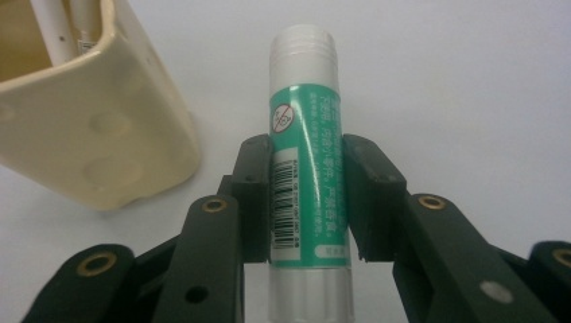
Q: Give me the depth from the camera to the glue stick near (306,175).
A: 9.3 cm.
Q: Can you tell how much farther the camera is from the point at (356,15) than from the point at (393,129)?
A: 6.4 cm.
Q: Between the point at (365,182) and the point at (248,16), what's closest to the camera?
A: The point at (365,182).
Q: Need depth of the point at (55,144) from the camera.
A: 12.9 cm.
